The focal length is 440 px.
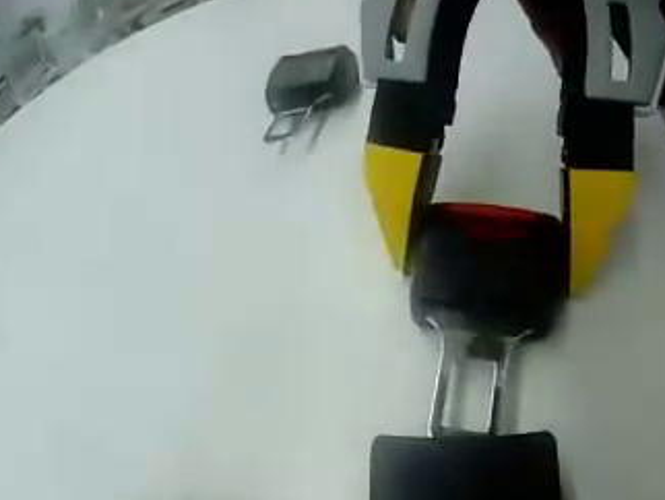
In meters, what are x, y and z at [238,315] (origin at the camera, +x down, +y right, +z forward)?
(0.025, -0.039, 0.179)

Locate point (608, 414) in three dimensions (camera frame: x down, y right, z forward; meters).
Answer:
(0.052, 0.088, 0.114)

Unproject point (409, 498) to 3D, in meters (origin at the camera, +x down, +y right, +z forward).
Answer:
(0.059, 0.016, 0.092)

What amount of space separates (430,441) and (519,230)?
3.07 inches

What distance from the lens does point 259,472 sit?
137 mm

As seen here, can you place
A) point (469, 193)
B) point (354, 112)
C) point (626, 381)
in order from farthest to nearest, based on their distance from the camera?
point (354, 112), point (469, 193), point (626, 381)

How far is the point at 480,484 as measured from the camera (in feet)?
0.288

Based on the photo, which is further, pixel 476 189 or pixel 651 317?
pixel 476 189

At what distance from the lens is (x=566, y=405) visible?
0.120 meters

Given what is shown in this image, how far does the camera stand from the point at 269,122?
0.855 ft

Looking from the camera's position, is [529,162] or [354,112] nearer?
[529,162]

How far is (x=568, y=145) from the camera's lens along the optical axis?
0.120 metres

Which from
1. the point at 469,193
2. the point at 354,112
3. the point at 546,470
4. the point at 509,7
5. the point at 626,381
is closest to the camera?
the point at 546,470

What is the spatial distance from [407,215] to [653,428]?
0.112 m

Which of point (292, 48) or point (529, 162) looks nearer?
point (529, 162)

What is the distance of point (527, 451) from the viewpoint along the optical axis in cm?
8.9

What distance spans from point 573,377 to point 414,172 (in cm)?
8.8

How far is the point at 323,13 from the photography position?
36.4 cm

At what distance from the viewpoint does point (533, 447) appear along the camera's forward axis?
0.089m

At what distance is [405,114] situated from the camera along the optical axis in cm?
14.2

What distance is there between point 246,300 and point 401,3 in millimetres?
127

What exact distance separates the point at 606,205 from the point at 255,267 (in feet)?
0.460

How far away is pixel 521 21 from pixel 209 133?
9.29 inches
